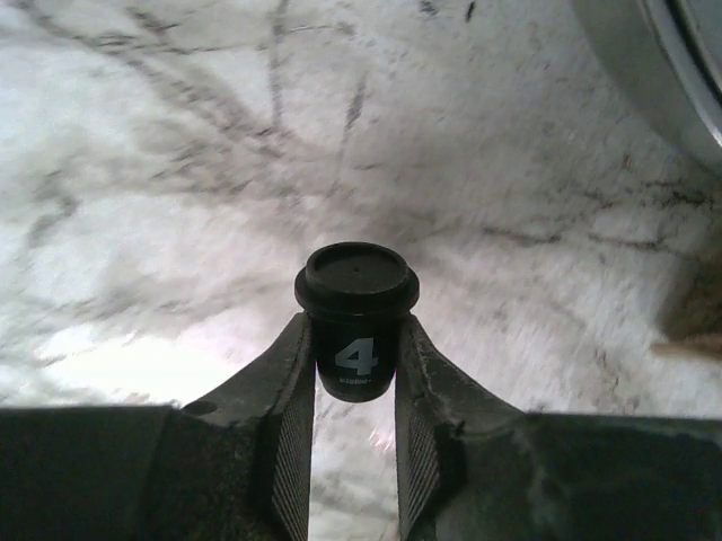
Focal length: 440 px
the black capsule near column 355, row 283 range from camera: 0.124 m.
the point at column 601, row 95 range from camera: 0.158 m.
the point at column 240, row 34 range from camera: 0.154 m.
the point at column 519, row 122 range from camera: 0.161 m.
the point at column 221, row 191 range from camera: 0.171 m.
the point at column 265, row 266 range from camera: 0.179 m.
